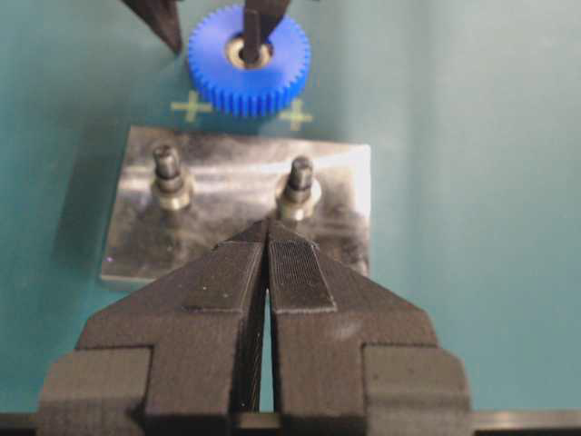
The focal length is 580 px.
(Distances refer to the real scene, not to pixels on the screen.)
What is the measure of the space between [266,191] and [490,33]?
0.738 ft

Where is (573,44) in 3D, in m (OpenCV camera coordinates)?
(0.220, -0.128, 0.430)

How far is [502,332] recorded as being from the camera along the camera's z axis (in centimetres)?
33.1

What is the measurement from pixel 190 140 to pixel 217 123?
0.134 feet

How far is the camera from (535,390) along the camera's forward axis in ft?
1.043

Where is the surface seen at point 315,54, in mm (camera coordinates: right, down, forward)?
(25, -114, 411)

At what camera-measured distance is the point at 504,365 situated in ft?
1.060

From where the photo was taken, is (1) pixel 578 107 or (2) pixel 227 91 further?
(1) pixel 578 107

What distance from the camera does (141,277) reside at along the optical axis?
1.018 feet

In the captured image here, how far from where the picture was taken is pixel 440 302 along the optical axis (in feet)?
1.105

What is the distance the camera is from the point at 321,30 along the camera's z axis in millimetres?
421

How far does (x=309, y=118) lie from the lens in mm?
387

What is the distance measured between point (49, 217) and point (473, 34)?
1.063 ft

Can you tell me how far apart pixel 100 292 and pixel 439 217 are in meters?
0.209

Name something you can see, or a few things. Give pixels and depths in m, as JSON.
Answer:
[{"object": "plate", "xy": [237, 154], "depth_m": 0.346}]

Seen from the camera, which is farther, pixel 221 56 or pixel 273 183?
pixel 221 56

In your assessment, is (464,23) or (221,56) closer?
(221,56)

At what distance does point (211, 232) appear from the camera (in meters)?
0.324
